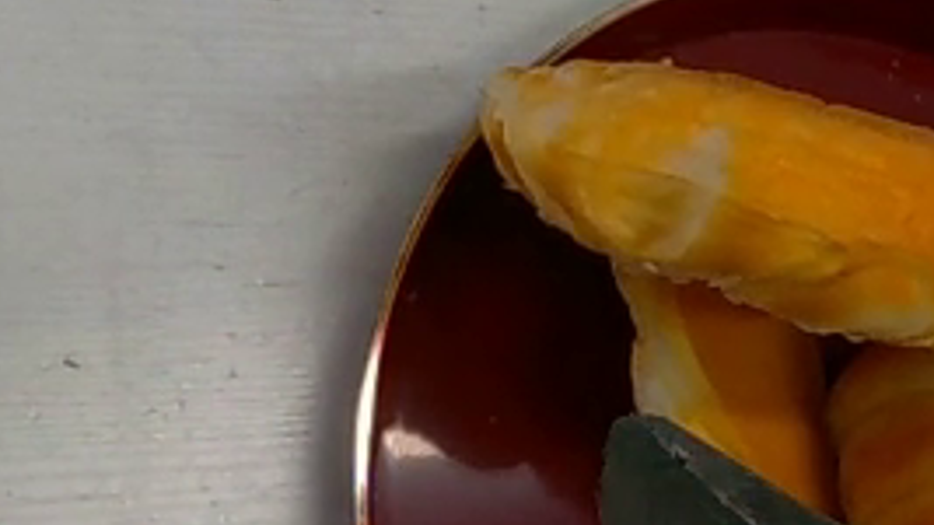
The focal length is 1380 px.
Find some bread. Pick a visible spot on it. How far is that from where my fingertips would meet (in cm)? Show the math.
Where the fingertips would meet: pixel (217, 444), depth ≈ 14.9 cm
Bread: pixel (865, 225), depth ≈ 24.8 cm
Ahead = object depth - fingertip depth = 24.8 - 14.9 = 9.9 cm
Right of the fingertips ≈ 11.4 cm
Down from the fingertips ≈ -2.8 cm
Total distance = √(ahead² + right² + down²) = √(9.9² + 11.4² + (-2.8)²) = 15.4 cm
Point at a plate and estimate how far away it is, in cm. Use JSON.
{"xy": [491, 400], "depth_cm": 35.6}
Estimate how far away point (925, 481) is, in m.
0.30
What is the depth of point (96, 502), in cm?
33.6
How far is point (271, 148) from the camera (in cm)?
36.6
